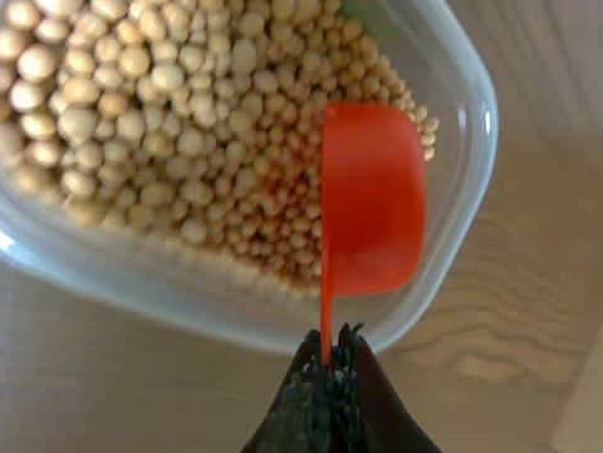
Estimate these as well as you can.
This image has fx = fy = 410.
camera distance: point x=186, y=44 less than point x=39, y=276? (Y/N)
Y

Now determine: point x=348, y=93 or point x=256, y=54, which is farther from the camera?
point x=348, y=93

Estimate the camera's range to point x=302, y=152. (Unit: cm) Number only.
13.6

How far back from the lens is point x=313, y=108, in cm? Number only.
13.0

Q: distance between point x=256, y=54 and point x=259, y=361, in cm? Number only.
15.6

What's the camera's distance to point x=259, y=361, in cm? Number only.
21.4

